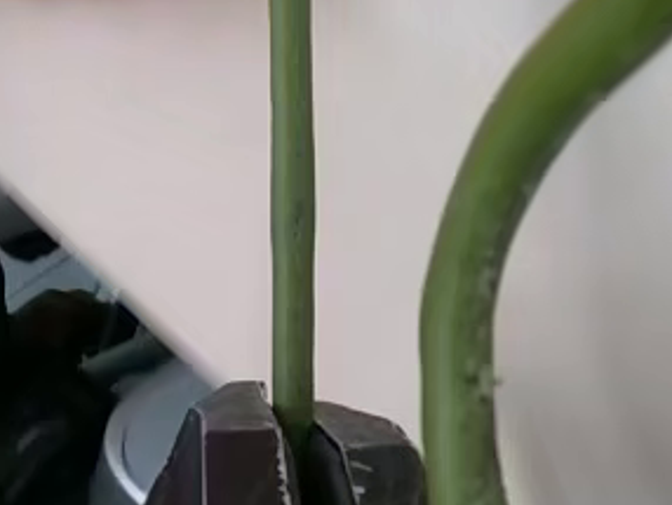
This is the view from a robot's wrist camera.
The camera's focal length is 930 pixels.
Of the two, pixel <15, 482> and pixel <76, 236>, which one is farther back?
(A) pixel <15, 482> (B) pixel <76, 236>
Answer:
(A) pixel <15, 482>
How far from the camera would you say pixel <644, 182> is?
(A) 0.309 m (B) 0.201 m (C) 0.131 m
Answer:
(C) 0.131 m
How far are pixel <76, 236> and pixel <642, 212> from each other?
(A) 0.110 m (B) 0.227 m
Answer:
(A) 0.110 m
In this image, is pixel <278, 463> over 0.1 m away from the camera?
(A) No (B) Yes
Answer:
(A) No
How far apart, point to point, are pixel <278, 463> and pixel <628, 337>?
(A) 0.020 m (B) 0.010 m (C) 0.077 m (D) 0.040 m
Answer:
(C) 0.077 m
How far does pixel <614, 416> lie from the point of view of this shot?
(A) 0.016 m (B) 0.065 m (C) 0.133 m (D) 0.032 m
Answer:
(C) 0.133 m
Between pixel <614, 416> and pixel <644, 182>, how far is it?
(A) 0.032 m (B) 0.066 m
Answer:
(A) 0.032 m
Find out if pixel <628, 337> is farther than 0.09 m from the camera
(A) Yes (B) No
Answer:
(A) Yes
